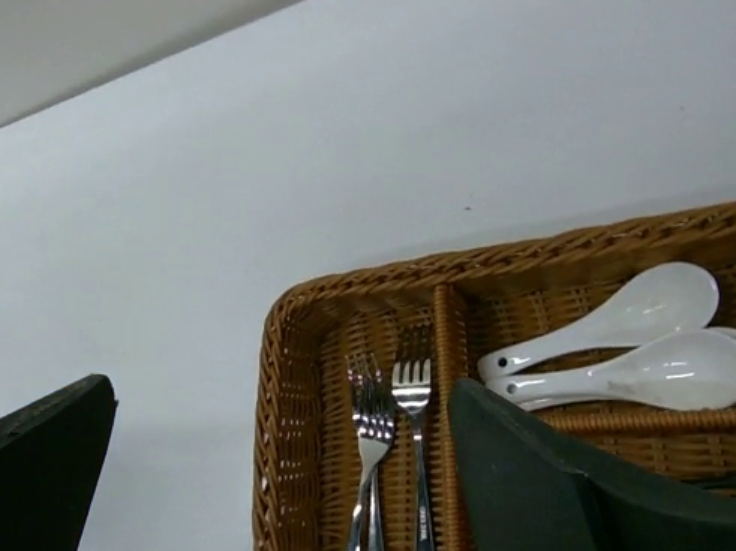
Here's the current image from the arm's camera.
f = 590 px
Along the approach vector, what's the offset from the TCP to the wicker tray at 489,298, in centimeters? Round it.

It's 18 cm.

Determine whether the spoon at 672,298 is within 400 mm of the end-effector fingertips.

Yep

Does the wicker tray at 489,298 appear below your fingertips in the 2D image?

Nope.

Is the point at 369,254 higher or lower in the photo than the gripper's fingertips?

The point at 369,254 is higher in the photo.

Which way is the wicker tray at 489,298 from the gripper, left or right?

Pretty sure it's right.

